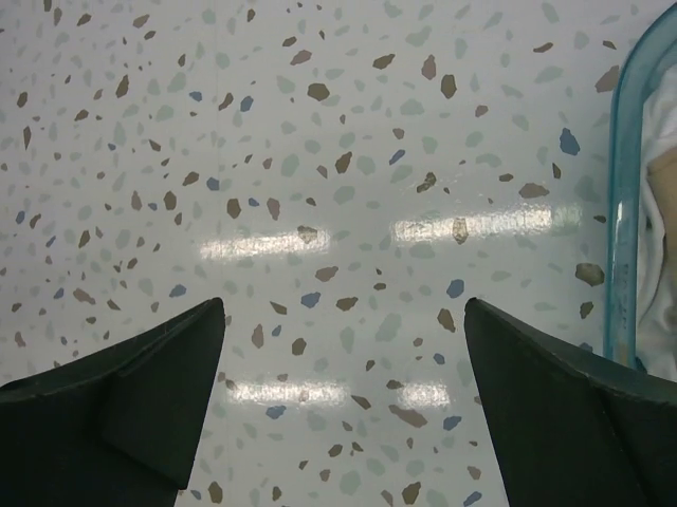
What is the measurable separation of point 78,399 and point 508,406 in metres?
0.099

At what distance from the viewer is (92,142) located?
43.4 centimetres

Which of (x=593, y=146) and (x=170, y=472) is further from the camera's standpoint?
(x=593, y=146)

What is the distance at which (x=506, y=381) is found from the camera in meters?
0.113

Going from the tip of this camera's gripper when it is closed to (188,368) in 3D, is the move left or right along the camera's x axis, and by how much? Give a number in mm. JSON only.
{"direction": "left", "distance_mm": 43}

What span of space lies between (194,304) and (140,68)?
0.251 meters

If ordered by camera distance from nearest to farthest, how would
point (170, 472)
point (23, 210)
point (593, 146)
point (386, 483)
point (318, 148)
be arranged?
point (170, 472)
point (593, 146)
point (386, 483)
point (318, 148)
point (23, 210)

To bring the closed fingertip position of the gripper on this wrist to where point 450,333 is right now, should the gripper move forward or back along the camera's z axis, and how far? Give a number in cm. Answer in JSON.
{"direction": "forward", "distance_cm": 17.6}

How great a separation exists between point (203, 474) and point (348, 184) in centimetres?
29.3

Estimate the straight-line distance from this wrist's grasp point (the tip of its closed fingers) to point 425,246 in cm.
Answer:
19.8

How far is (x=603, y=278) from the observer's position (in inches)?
11.74

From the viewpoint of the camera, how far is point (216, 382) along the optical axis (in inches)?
14.87

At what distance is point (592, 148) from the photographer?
305mm

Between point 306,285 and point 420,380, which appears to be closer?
point 420,380

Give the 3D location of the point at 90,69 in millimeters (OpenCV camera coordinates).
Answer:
(-275, -205, 441)

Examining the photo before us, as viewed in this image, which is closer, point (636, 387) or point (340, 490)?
point (636, 387)

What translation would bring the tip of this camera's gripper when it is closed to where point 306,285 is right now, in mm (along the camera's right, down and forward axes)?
(-34, 4, 210)

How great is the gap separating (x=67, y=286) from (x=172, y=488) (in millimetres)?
411

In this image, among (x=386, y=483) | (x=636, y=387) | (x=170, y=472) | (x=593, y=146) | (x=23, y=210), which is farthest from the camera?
(x=23, y=210)

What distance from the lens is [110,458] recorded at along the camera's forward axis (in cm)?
7.9

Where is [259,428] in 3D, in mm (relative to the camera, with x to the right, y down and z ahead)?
(-76, 148, 363)

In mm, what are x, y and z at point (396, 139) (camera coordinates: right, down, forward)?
(41, -100, 346)

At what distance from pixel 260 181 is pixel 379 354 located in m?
0.186

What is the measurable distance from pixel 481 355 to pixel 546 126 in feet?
0.818

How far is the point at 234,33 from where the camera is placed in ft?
1.295

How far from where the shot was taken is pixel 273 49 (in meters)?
0.383

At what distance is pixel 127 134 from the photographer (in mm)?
422
